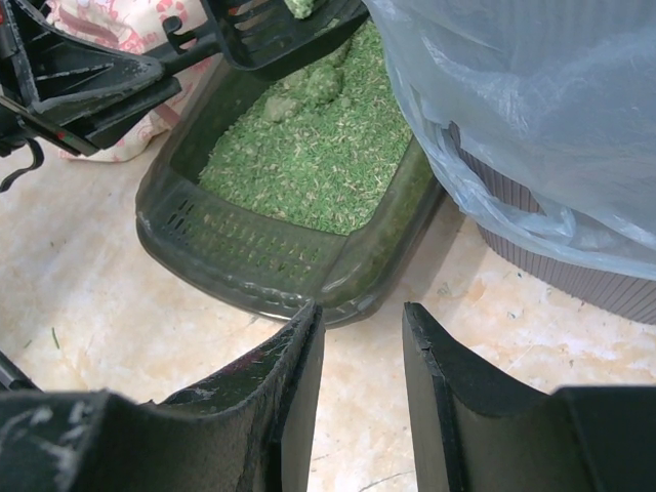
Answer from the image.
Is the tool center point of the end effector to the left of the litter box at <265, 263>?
No
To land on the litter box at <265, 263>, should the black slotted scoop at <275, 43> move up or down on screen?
Down
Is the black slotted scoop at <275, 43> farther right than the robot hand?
No
